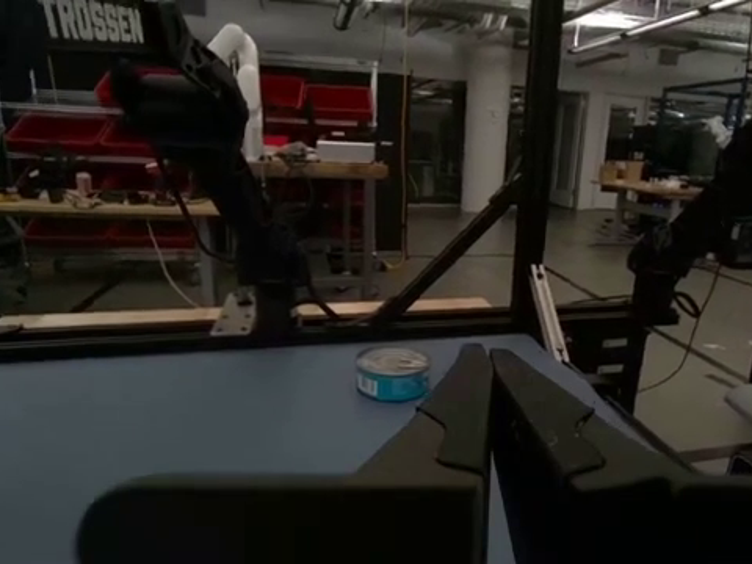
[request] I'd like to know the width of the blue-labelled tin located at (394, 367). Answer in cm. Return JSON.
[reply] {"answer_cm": 7.6}
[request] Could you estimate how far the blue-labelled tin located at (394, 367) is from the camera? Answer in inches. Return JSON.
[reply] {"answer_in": 22.3}
